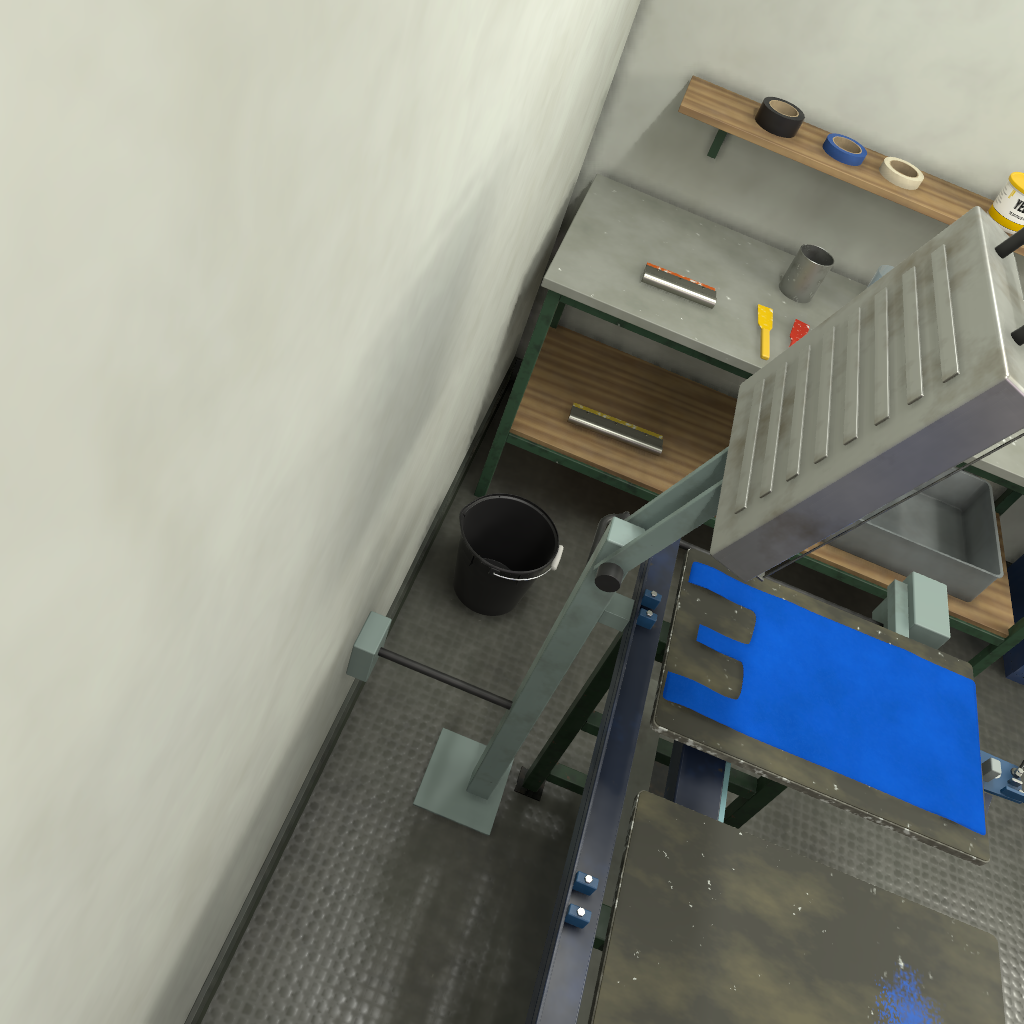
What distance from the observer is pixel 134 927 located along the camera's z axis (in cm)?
94.1

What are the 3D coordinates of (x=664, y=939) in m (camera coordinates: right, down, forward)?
(0.214, 0.601, 1.274)

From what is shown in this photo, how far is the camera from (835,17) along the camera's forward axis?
89.04 inches

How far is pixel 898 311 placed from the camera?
1.196 metres

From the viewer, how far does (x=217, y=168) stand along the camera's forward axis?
436 mm

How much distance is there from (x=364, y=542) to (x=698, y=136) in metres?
1.738

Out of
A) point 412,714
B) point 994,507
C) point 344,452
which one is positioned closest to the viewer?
point 344,452

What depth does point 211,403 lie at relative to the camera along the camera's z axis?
21.78 inches

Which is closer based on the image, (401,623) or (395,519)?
(395,519)

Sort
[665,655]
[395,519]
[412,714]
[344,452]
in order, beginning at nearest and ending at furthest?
1. [344,452]
2. [665,655]
3. [395,519]
4. [412,714]

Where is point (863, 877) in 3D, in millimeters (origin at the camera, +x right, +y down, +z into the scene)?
(926, 963, 2388)

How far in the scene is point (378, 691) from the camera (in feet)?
7.725

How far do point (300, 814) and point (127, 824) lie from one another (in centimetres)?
142.5

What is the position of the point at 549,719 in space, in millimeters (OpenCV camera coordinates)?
(101, 558, 2439)

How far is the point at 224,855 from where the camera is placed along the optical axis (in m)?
1.341

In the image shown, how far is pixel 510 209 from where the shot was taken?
1532mm

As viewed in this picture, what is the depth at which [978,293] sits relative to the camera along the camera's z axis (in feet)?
3.486

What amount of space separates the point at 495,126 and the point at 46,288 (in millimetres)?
858

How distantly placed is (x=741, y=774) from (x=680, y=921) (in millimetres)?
781

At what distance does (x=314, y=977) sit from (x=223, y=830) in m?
0.842

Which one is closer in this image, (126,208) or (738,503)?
(126,208)

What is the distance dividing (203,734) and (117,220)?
63.7 centimetres

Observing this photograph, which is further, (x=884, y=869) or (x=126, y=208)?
(x=884, y=869)
